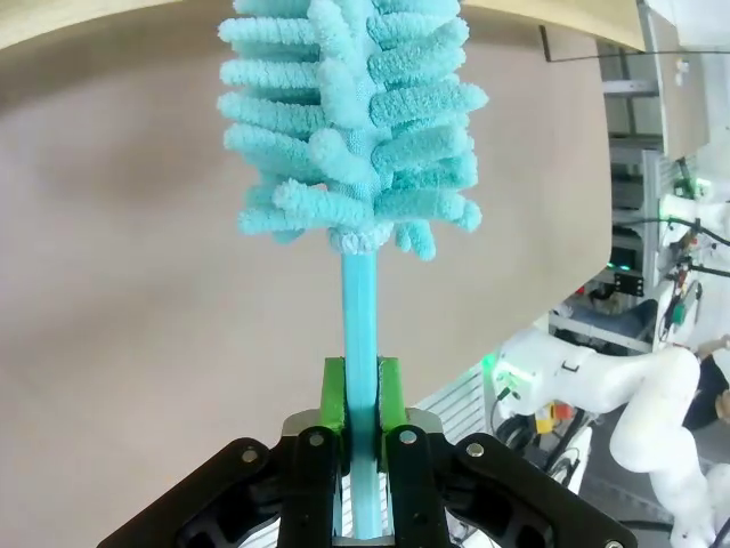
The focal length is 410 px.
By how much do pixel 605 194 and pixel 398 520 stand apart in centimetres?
80.4

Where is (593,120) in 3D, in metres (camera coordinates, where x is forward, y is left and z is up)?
(0.636, -0.415, 0.290)

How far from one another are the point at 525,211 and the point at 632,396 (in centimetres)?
39.1

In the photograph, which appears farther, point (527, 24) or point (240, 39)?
point (527, 24)

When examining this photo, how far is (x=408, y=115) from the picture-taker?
0.098 metres

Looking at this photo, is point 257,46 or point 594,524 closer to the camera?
point 594,524

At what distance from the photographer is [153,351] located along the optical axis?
0.310 m

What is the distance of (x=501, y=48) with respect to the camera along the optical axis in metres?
0.468

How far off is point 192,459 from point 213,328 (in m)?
0.134

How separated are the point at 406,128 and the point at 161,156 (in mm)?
254

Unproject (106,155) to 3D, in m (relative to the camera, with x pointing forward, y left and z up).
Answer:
(0.259, 0.194, 0.093)

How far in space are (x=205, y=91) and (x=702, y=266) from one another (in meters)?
2.427

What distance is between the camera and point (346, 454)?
0.130 m

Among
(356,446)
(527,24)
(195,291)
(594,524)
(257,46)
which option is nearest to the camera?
(594,524)

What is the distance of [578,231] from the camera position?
0.657 m

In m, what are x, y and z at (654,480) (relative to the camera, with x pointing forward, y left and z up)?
(0.586, -0.551, -0.381)

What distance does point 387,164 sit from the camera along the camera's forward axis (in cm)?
10.2

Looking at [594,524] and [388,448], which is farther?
[388,448]

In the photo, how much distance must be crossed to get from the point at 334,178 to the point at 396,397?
73 millimetres

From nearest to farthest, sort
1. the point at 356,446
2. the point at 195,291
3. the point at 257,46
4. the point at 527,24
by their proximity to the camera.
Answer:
the point at 257,46 → the point at 356,446 → the point at 195,291 → the point at 527,24

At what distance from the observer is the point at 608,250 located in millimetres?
752

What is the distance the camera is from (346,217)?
0.332 feet

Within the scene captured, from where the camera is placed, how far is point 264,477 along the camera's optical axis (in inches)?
3.99
